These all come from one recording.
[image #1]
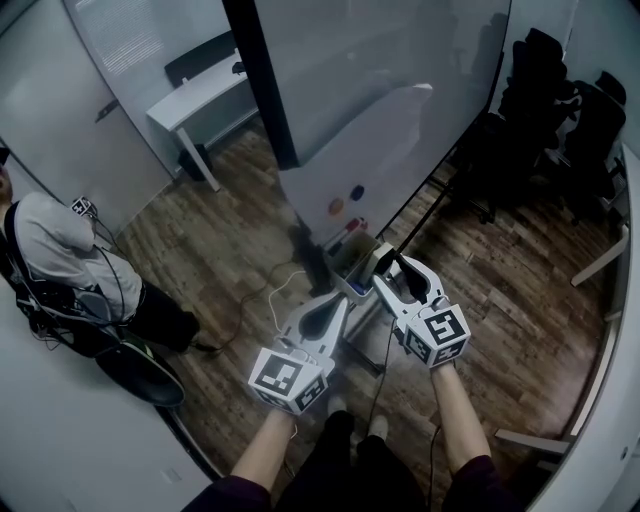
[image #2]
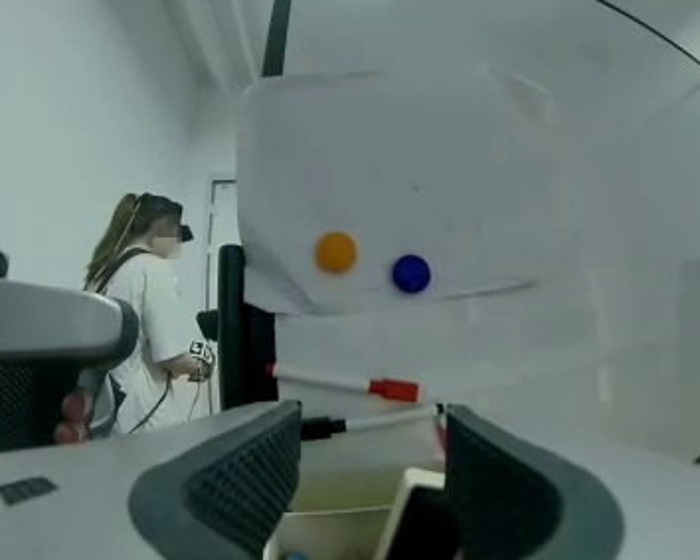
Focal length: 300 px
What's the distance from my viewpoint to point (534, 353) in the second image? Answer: 220 millimeters
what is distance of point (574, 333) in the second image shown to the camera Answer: 225 millimeters
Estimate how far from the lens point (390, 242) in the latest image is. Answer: 228 millimeters
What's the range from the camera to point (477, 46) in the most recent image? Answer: 281 millimeters
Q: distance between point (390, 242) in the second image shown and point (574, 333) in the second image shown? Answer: 185 millimeters
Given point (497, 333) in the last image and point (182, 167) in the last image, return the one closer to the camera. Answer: point (497, 333) in the last image
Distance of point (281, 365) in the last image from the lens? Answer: 206 millimeters
